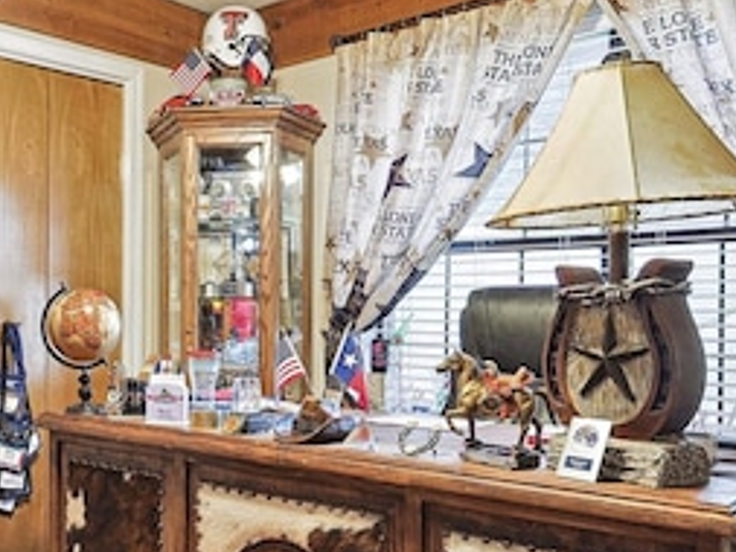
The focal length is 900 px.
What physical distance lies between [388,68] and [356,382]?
1708 mm

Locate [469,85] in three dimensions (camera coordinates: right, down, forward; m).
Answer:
(0.35, -0.72, 3.63)

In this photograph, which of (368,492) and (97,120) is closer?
(368,492)

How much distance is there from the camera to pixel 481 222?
12.3 ft

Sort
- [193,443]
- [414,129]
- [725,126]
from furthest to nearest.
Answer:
[414,129], [725,126], [193,443]

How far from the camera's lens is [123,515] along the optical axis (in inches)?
94.5

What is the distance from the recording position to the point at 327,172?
410 centimetres

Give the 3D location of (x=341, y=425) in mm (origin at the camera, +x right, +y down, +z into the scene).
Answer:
(-73, 360, 2190)

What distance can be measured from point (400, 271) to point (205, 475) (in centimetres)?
165

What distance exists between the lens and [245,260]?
3.87 metres

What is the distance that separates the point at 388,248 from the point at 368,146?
0.44 metres

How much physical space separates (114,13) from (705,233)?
2.55 meters

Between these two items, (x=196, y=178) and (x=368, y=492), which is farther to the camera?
(x=196, y=178)

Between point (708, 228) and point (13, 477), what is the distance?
265cm

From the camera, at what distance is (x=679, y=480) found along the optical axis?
1.76 meters

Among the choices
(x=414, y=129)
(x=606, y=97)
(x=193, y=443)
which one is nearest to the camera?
(x=606, y=97)

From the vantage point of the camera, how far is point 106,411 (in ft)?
8.51

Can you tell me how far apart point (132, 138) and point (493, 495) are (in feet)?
9.32

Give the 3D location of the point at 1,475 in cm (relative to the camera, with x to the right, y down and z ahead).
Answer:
(-143, 78, 330)

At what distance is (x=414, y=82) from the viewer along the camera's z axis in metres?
3.76

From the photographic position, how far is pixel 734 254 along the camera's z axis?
3.30 meters

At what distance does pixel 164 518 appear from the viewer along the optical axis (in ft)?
7.57

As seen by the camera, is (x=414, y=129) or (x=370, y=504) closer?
(x=370, y=504)
